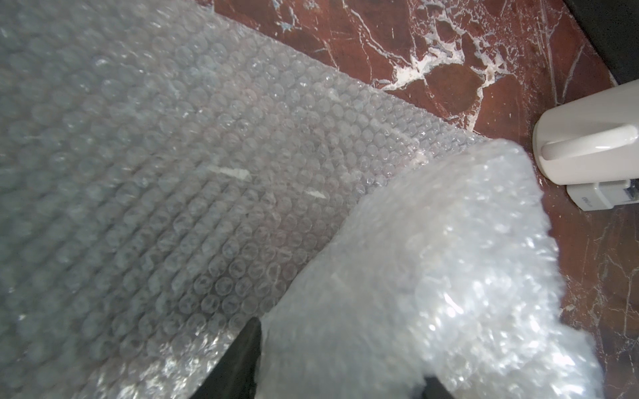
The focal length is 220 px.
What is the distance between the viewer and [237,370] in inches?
2.68

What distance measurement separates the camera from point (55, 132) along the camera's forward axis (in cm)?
10.1

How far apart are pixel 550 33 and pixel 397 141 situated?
0.303 metres

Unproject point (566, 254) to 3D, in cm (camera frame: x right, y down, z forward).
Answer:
(29.9, 6.3, 26.8)

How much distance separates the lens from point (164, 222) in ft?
0.376

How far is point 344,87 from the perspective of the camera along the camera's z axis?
0.531 ft

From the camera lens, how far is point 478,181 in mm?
74

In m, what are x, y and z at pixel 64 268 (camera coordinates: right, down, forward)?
(-0.114, 0.029, 0.100)

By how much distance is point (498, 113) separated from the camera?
0.233 metres

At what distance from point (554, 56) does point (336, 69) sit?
32.7 centimetres

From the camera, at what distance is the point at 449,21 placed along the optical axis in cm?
21.2

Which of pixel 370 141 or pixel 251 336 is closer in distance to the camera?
pixel 251 336

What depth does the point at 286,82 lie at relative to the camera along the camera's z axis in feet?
0.477

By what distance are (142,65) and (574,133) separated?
0.352 metres

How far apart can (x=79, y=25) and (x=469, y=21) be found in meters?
0.304

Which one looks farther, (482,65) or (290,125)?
(482,65)

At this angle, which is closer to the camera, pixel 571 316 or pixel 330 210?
pixel 330 210
